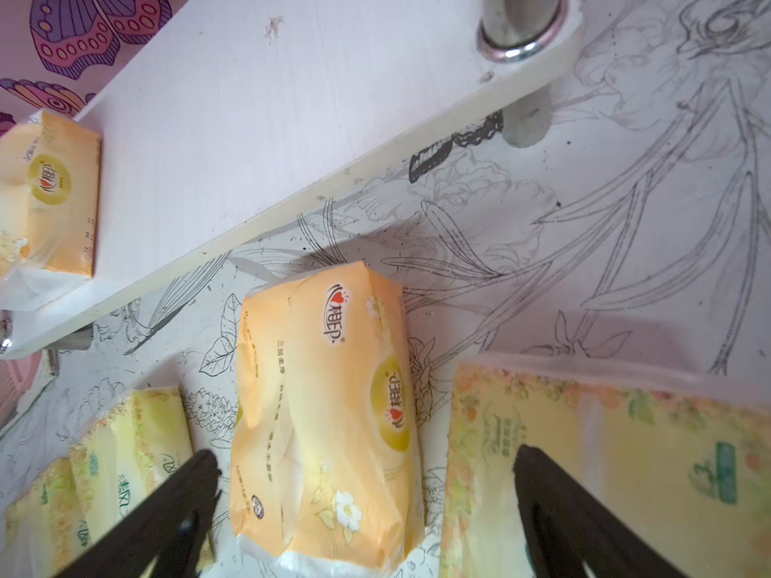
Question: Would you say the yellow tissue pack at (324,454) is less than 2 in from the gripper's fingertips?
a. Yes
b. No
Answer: b. No

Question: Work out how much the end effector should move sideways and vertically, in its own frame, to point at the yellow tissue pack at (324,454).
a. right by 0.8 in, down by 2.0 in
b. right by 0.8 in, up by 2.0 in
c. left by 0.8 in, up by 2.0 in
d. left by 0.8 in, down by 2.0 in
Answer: d. left by 0.8 in, down by 2.0 in

